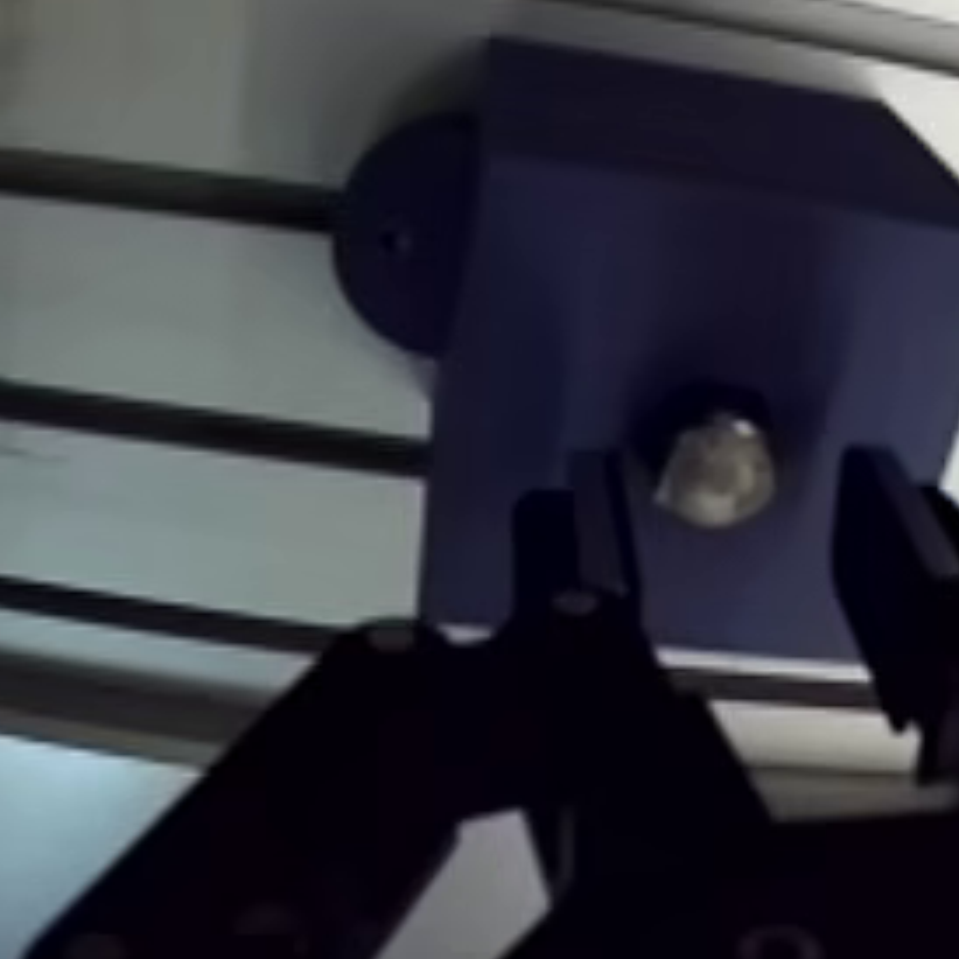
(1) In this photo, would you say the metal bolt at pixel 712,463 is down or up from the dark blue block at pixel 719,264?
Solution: down
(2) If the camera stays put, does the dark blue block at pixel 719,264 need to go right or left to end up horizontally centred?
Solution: left
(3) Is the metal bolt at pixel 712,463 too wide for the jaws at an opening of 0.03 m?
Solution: no
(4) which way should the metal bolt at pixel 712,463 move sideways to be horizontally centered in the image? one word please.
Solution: left
